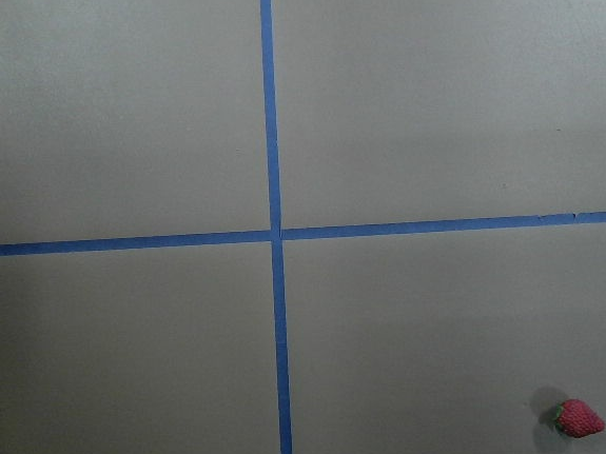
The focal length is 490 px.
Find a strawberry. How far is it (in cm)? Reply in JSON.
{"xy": [577, 419], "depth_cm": 39.3}
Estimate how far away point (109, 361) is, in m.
0.422
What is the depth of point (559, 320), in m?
0.429
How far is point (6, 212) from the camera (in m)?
0.432
